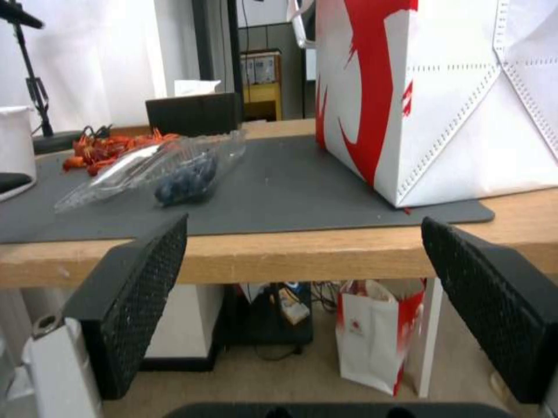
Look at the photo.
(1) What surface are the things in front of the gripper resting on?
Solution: A dark grey mat on a wooden table
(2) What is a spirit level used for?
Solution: A spirit level is used to check whether a surface is perfectly horizontal or vertical.
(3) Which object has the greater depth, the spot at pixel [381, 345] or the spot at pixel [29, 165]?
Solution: The spot at pixel [381, 345]
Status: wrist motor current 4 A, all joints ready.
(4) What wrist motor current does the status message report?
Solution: The reported wrist motor current is 4 A.
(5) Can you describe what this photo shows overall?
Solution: Two dark gripper fingers frame a table with a dark mat on it, holding a large white and red object, a clear plastic package with something dark inside, and a pile of red-orange items. A white and red bag stands on the floor below, and more equipment is visible in the background.
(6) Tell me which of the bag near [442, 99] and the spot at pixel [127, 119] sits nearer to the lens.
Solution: The bag near [442, 99]
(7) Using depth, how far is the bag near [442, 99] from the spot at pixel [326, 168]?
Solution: 18.0 cm
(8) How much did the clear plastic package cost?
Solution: I can't tell its price from the photo.
